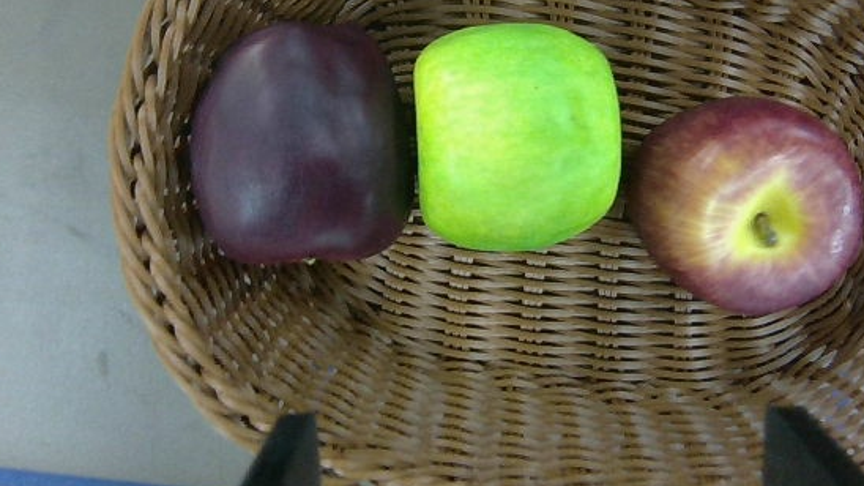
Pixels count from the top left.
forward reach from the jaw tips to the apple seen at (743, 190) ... 85 millimeters
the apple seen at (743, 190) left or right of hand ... right
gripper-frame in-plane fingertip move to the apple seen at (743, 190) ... 73 millimeters right / 40 millimeters up
